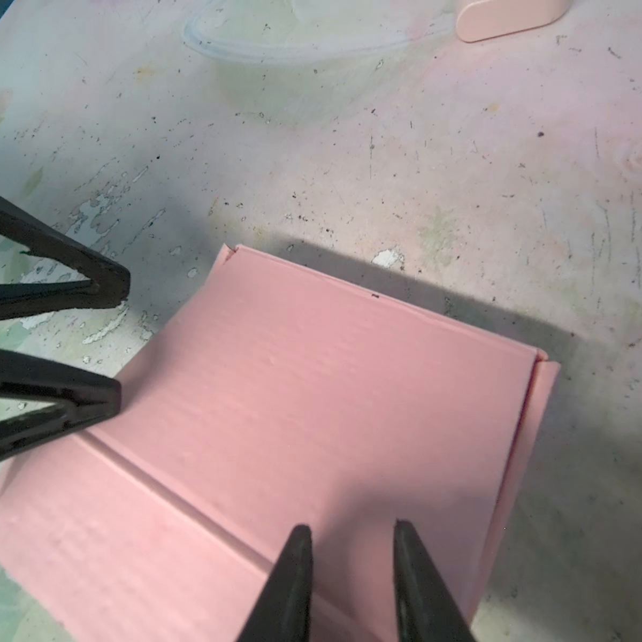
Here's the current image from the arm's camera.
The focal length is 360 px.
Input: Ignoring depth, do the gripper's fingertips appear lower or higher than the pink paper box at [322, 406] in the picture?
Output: Lower.
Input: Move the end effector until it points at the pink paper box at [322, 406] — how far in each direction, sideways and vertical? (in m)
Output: Left 0.007 m, then up 0.010 m.
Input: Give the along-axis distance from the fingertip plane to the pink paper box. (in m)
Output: 0.040 m.
